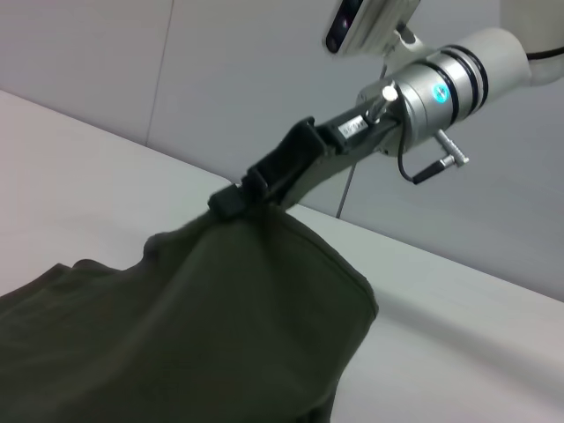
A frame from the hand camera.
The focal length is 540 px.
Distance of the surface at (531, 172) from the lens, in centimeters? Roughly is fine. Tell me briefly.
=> It's 76 cm away.
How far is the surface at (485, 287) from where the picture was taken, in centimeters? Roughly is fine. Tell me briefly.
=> 73 cm.
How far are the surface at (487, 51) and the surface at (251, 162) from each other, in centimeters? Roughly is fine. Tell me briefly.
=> It's about 52 cm.
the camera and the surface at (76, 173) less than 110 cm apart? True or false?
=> true
